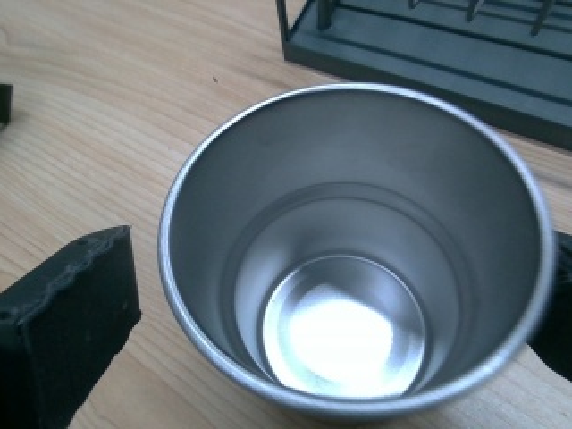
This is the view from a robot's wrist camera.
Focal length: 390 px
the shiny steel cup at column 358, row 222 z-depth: 13 cm
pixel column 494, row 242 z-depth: 9 cm
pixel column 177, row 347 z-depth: 16 cm
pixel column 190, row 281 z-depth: 9 cm
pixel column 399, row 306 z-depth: 14 cm
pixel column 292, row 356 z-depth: 14 cm
